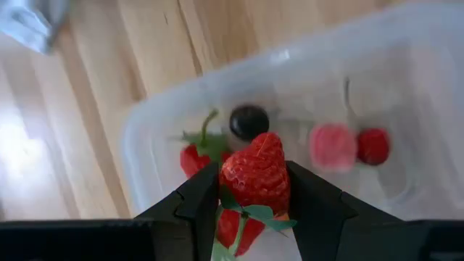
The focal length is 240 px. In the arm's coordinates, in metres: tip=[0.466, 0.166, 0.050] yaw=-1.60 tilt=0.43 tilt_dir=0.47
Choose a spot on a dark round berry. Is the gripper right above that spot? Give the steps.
Dark round berry: pixel (249, 121)
Spot straight below the gripper: (255, 173)
Offset right in the picture ≈ -0.010 m
Offset up in the picture ≈ 0.028 m
Picture right, in the arm's axes = (cos(yaw), sin(yaw)) = (cos(-1.60), sin(-1.60)) = (-0.029, -1.000)
Picture up, in the arm's axes = (-sin(yaw), cos(yaw)) = (1.000, -0.029)
Move = offset right · picture right + offset up · picture up = -0.010 · (-0.029, -1.000) + 0.028 · (1.000, -0.029) = (0.028, 0.009) m
Target = tip + move = (0.466, 0.166) + (0.028, 0.009) = (0.494, 0.175) m
Length of the move = √(0.028² + 0.009²) = 0.029 m
Lined up (within 0.02 m)? 0.029 ≥ 0.02, so no
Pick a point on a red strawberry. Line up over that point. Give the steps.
Red strawberry: pixel (253, 170)
Spot straight below the gripper: (255, 173)
Offset right in the picture ≈ 0.002 m
Offset up in the picture ≈ 0.004 m
Picture right, in the arm's axes = (cos(yaw), sin(yaw)) = (cos(-1.60), sin(-1.60)) = (-0.029, -1.000)
Picture up, in the arm's axes = (-sin(yaw), cos(yaw)) = (1.000, -0.029)
Move = offset right · picture right + offset up · picture up = 0.002 · (-0.029, -1.000) + 0.004 · (1.000, -0.029) = (0.004, -0.002) m
Target = tip + move = (0.466, 0.166) + (0.004, -0.002) = (0.470, 0.164) m
Length of the move = √(0.004² + (-0.002)²) = 0.004 m
Lined up before moving (within 0.02 m)? 0.004 < 0.02, so yes
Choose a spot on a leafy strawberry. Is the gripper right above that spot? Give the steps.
Leafy strawberry: pixel (193, 156)
Spot straight below the gripper: (255, 173)
Offset right in the picture ≈ -0.046 m
Offset up in the picture ≈ 0.004 m
Picture right, in the arm's axes = (cos(yaw), sin(yaw)) = (cos(-1.60), sin(-1.60)) = (-0.029, -1.000)
Picture up, in the arm's axes = (-sin(yaw), cos(yaw)) = (1.000, -0.029)
Move = offset right · picture right + offset up · picture up = -0.046 · (-0.029, -1.000) + 0.004 · (1.000, -0.029) = (0.005, 0.046) m
Target = tip + move = (0.466, 0.166) + (0.005, 0.046) = (0.471, 0.212) m
Length of the move = √(0.005² + 0.046²) = 0.046 m
Lined up (within 0.02 m)? 0.046 ≥ 0.02, so no
